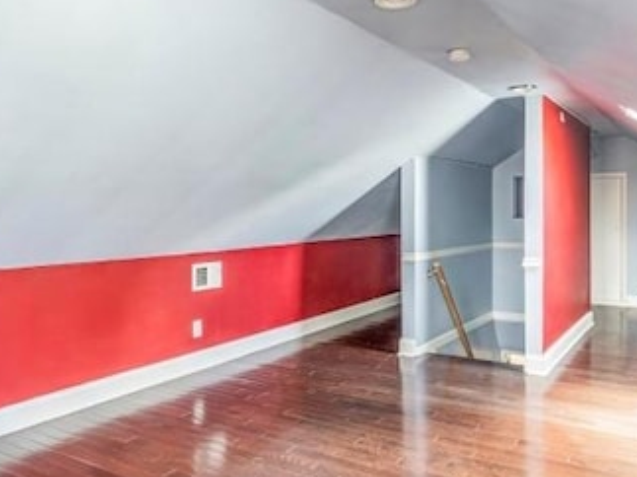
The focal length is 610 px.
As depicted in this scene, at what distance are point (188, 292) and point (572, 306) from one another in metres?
3.74

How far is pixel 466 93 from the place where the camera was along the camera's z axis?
4.65 metres

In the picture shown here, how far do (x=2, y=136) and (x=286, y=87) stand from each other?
57.0 inches

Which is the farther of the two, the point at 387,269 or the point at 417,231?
the point at 387,269

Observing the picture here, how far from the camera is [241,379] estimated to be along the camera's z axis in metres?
4.72

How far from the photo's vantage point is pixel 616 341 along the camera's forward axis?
235 inches

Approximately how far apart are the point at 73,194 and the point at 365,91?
1.84 m

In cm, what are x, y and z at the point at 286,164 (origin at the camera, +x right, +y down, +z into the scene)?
(-22, -52, 422)

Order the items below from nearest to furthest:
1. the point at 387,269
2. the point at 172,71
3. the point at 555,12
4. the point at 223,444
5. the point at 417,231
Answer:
1. the point at 555,12
2. the point at 172,71
3. the point at 223,444
4. the point at 417,231
5. the point at 387,269

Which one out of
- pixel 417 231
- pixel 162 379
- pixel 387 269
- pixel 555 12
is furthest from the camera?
pixel 387 269

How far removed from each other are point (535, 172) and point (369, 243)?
2.78 m

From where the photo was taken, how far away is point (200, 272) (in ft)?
16.3

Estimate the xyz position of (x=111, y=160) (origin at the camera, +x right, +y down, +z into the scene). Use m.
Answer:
(-1.07, -0.41, 3.13)

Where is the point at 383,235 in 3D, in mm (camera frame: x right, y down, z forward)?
(804, -48, 7542)

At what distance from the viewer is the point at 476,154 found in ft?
22.2

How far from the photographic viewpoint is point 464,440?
11.4 feet

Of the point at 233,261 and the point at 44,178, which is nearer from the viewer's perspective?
the point at 44,178

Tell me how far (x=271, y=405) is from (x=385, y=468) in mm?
1199

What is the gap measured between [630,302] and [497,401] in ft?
15.5

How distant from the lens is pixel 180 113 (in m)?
3.06

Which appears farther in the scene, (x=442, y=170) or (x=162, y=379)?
(x=442, y=170)

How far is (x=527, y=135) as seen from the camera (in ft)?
16.2

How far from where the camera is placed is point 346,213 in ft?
20.5
